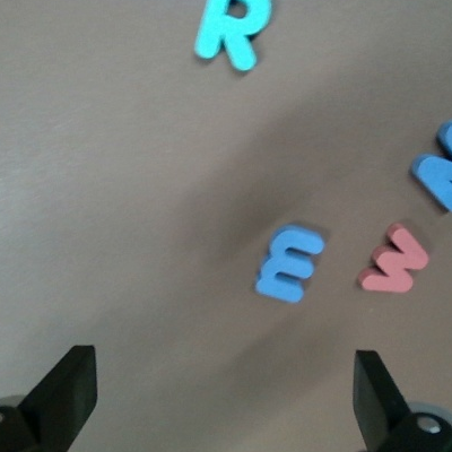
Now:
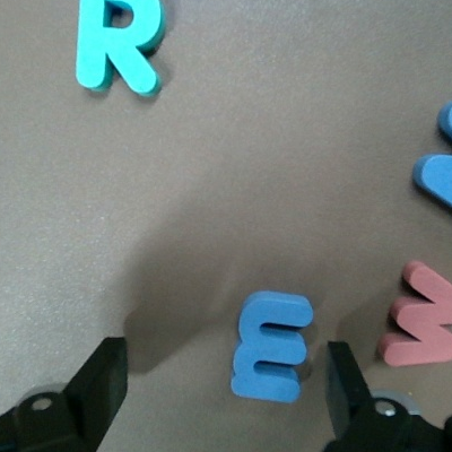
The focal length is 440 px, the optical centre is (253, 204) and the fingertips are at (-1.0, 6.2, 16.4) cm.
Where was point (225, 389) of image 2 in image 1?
[248, 284]
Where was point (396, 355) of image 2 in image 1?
[370, 283]
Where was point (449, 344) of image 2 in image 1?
[406, 281]
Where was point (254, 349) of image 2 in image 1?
[278, 264]
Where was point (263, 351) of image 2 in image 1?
[284, 266]
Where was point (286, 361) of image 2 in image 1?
[298, 275]
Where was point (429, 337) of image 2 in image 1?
[395, 275]
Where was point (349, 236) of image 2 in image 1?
[358, 198]
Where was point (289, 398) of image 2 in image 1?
[294, 299]
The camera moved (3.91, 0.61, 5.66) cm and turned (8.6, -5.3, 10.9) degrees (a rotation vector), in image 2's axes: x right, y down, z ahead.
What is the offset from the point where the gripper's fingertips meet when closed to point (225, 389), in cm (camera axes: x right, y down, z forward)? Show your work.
Match in image 1: (248, 284)
Lens distortion: small
Corrected for the turn = (248, 284) rotated by (-8.6, 5.3, -10.9) degrees = (312, 350)
Disparity in x = 312 - 225 = 87 px
Pixels from centre = 312 - 253 = 59 px
Depth = (focal length * move right - pixels from centre * move ahead) / disparity = (440 * 3.91 - 59 * 5.66) / 87 = (1720.4 - 333.94) / 87 = 1386.46 / 87 = 15.9 cm
Right of the camera = (x - centre x) * depth / focal length = (225 - 253) * 15.9 / 440 = -1.0 cm
Down from the camera = (y - centre y) * depth / focal length = (389 - 204) * 15.9 / 440 = 6.7 cm
Offset = (right, down, depth) - fingertips = (-1.0, 6.7, 15.9) - (-1.0, 6.2, 16.4) = (0.0, 0.5, -0.5) cm
Between the fingers? yes
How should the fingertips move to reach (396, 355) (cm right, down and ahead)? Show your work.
Match in image 1: (370, 283)
Lens distortion: small
Corrected for the turn = (370, 283) rotated by (-8.6, 5.3, -10.9) degrees = (440, 327)
Disparity in x = 440 - 396 = 44 px
Pixels from centre = 440 - 253 = 187 px
Depth = (focal length * move right - pixels from centre * move ahead) / disparity = (440 * 3.91 - 187 * 5.66) / 44 = (1720.4 - 1058.42) / 44 = 661.98 / 44 = 15.0 cm
Right of the camera = (x - centre x) * depth / focal length = (396 - 253) * 15.0 / 440 = 4.9 cm
Down from the camera = (y - centre y) * depth / focal length = (355 - 204) * 15.0 / 440 = 5.1 cm
Offset = (right, down, depth) - fingertips = (4.9, 5.1, 15.0) - (-1.0, 6.2, 16.4) = (5.9, -1.1, -1.4) cm
Between the fingers? no
